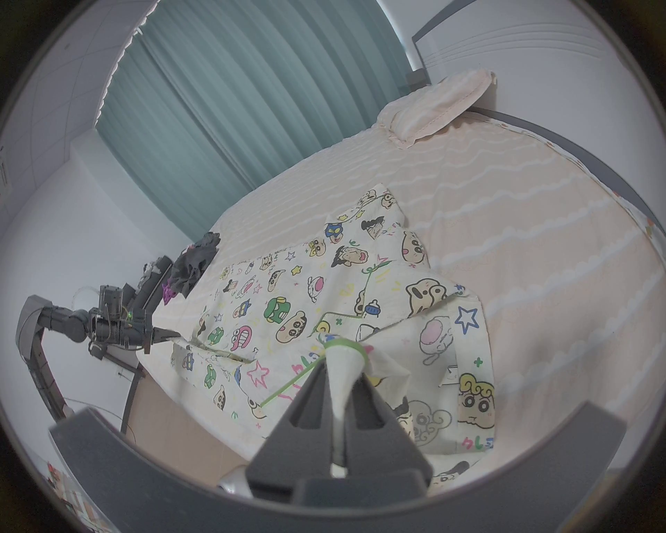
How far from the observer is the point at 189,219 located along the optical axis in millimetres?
1977

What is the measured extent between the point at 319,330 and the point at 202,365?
0.939ft

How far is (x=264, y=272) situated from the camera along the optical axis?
398mm

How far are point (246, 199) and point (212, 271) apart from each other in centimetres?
89.3

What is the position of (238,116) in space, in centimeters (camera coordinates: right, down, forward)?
(-80.3, -128.8, 114.2)

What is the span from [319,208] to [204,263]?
1.794ft

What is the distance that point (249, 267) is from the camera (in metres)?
0.45

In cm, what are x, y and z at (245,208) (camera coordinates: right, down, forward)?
(-57.4, -38.4, 107.6)

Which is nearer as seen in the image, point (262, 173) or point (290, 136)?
point (290, 136)

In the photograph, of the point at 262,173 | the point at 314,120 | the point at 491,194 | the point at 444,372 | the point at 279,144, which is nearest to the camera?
the point at 444,372

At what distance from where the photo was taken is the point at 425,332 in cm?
16.3

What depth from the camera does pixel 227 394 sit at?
211mm

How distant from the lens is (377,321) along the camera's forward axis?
0.599 feet

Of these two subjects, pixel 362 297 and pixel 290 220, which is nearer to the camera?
pixel 362 297

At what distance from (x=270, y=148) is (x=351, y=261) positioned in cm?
161.4

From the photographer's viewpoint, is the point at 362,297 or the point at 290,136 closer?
the point at 362,297

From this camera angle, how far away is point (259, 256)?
0.47 metres

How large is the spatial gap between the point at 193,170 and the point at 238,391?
2.23m

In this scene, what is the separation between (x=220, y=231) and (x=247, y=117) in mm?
1043

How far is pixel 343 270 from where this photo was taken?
264 millimetres

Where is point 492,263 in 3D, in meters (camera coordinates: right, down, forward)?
(0.184, -0.004, 0.164)

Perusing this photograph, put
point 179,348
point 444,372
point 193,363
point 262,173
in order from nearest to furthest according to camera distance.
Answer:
point 444,372 < point 193,363 < point 179,348 < point 262,173

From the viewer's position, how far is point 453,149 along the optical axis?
0.35m
